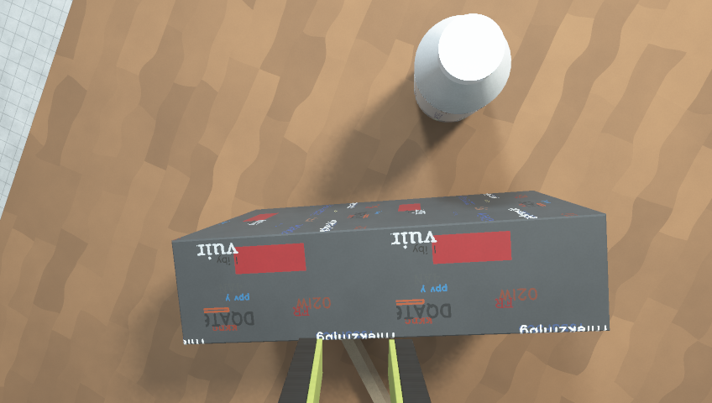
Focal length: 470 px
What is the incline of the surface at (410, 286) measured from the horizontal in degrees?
around 0 deg
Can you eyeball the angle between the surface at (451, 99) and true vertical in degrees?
around 26 deg
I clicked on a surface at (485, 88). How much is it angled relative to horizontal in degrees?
around 64 deg
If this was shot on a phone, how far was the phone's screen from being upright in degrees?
around 81 deg
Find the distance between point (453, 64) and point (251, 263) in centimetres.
around 13.9 centimetres
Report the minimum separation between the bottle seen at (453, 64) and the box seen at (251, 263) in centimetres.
around 5.5 centimetres
